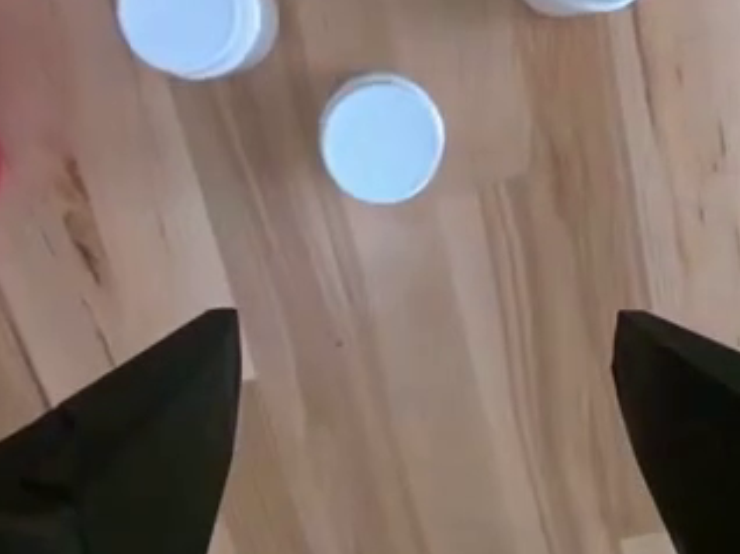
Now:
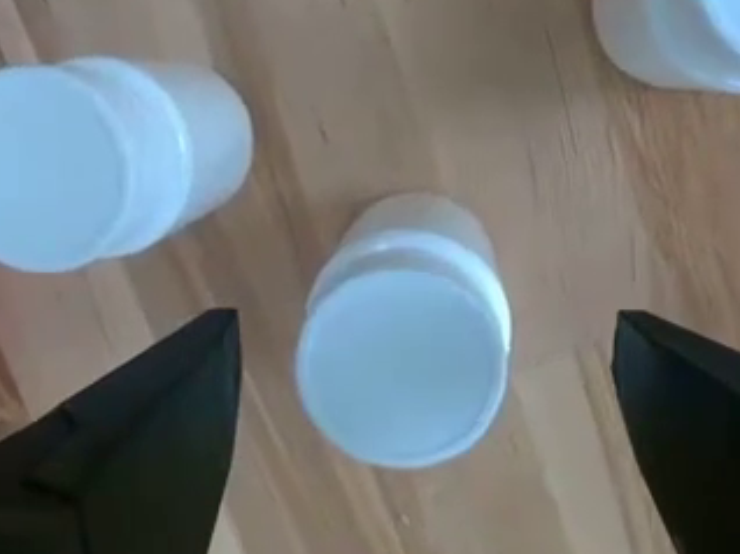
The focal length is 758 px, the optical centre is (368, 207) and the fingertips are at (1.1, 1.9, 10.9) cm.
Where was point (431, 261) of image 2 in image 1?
[407, 88]
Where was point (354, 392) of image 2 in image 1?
[357, 152]
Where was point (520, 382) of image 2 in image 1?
[441, 204]
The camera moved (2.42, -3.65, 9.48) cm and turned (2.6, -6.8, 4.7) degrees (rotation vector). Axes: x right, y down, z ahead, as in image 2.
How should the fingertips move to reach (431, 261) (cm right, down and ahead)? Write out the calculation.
Same point in image 1: (407, 88)
Lens distortion: small
With the camera's turn undone = (407, 88) rotated by (-2.6, 6.8, -4.7) degrees = (489, 115)
Parallax in y = 115 - 261 = -146 px
Pixels from centre = 115 - 207 = -92 px
Depth = (focal length * move down - pixels from centre * move ahead) / parallax = (758 * (-3.65) - (-92) * 9.48) / (-146) = (-2766.7 - (-872.16)) / (-146) = -1894.54 / (-146) = 13.0 cm
Right of the camera = (x - centre x) * depth / focal length = (431 - 368) * 13.0 / 758 = 1.1 cm
Down from the camera = (y - centre y) * depth / focal length = (261 - 207) * 13.0 / 758 = 0.9 cm
Offset = (right, down, depth) - fingertips = (1.1, 0.9, 13.0) - (1.1, 1.9, 10.9) = (0.0, -1.0, 2.1) cm
Would closing now pinch that exact spot? no
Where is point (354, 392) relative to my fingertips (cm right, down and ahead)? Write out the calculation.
Same point in image 1: (357, 152)
Lens distortion: small
With the camera's turn undone = (357, 152) rotated by (-2.6, 6.8, -4.7) degrees = (444, 184)
Parallax in y = 184 - 392 = -208 px
Pixels from centre = 184 - 207 = -23 px
Depth = (focal length * move down - pixels from centre * move ahead) / parallax = (758 * (-3.65) - (-23) * 9.48) / (-208) = (-2766.7 - (-218.04)) / (-208) = -2548.66 / (-208) = 12.3 cm
Right of the camera = (x - centre x) * depth / focal length = (354 - 368) * 12.3 / 758 = -0.2 cm
Down from the camera = (y - centre y) * depth / focal length = (392 - 207) * 12.3 / 758 = 3.0 cm
Offset = (right, down, depth) - fingertips = (-0.2, 3.0, 12.3) - (1.1, 1.9, 10.9) = (-1.3, 1.1, 1.4) cm
Would closing now pinch that exact spot? maybe
